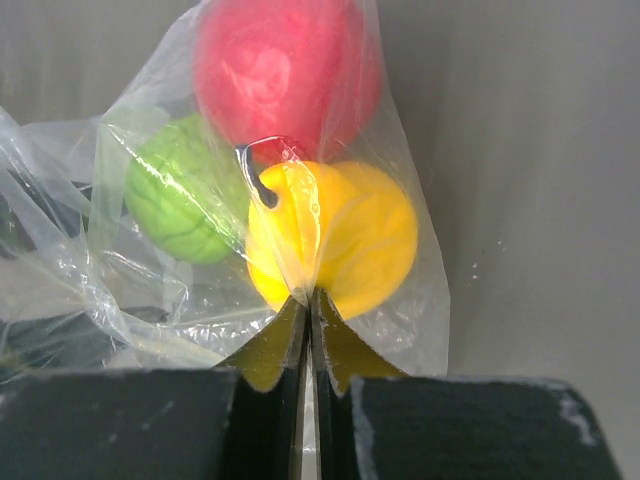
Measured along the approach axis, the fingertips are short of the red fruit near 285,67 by 7.8 centimeters.
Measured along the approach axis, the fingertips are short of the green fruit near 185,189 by 6.3 centimeters.
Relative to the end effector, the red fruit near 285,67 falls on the left.
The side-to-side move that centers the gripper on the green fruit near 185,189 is 6.2 centimeters left.
